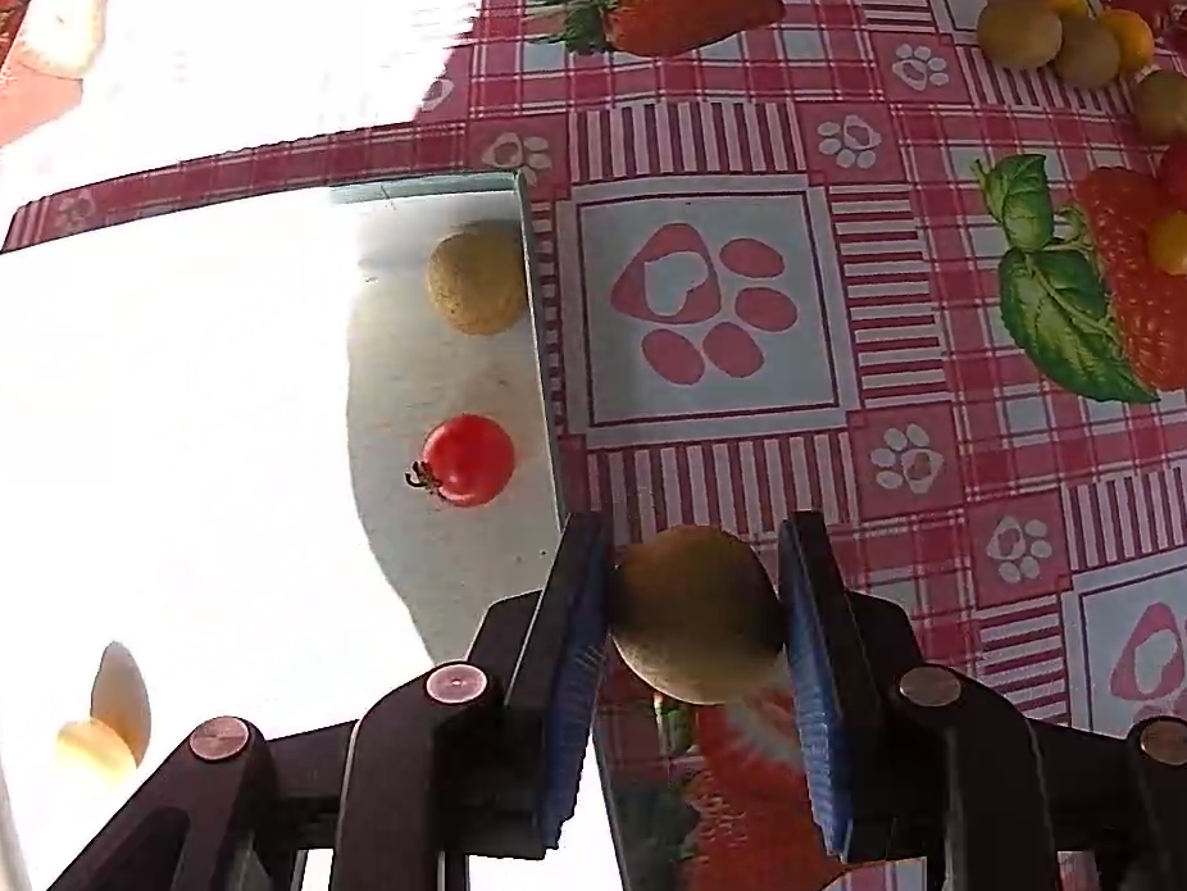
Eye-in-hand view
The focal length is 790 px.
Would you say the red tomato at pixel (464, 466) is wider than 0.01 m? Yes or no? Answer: Yes
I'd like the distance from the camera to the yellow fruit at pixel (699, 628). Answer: 0.107 m
